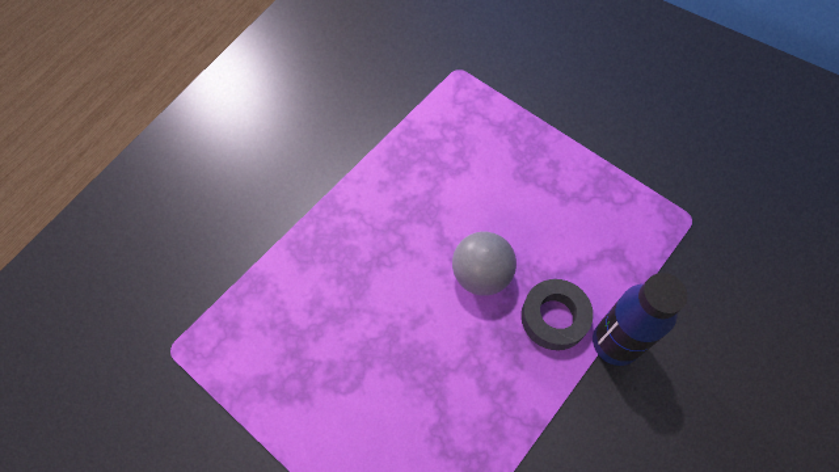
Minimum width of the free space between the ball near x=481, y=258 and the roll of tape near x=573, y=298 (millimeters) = 18
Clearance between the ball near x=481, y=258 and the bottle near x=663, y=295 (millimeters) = 83
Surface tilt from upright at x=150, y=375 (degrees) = 90
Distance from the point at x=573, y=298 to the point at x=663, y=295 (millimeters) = 116
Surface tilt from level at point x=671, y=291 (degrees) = 0
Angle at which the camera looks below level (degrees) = 64
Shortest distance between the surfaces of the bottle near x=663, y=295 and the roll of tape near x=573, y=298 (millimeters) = 6
